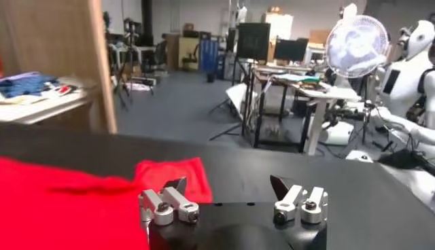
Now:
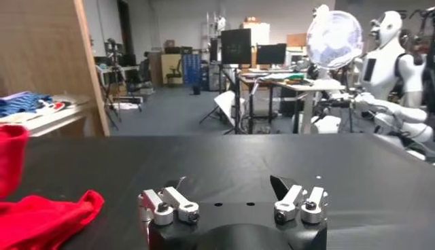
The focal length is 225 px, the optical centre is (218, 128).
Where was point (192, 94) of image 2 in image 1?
[206, 82]
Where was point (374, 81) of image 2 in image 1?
[395, 94]
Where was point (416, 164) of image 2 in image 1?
[421, 212]
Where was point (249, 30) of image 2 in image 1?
[268, 25]
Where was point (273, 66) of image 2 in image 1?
[291, 62]
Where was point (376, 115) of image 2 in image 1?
[391, 132]
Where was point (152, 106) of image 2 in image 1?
[164, 90]
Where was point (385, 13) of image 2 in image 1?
[419, 23]
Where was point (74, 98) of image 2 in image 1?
[81, 82]
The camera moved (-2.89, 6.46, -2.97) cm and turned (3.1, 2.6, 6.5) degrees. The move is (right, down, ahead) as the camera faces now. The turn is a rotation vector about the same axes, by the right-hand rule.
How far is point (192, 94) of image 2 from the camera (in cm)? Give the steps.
Same point in image 1: (206, 82)
Lens distortion: small
Without the rotation = (206, 82) rotated by (-3.1, -2.6, -6.5) degrees = (191, 97)
Parallax in y = 97 - 94 = 3 px, too small to triangulate
Depth: about 604.4 cm
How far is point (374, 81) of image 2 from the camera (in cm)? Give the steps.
Same point in image 1: (395, 94)
Lens distortion: small
Without the rotation = (395, 94) rotated by (-3.1, -2.6, -6.5) degrees = (374, 89)
Parallax in y = 89 - 81 = 8 px, too small to triangulate
Depth: about 157.3 cm
